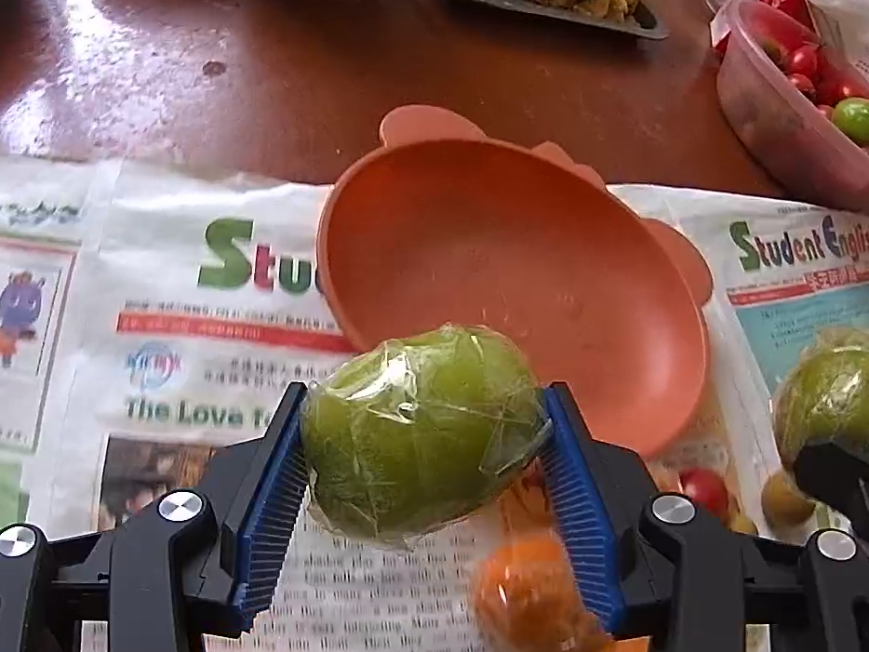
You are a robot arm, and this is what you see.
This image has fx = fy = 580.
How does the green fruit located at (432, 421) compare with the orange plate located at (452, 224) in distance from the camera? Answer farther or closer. closer
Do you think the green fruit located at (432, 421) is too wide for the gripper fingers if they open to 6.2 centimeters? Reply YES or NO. NO
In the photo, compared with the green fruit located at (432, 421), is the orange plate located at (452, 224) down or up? up
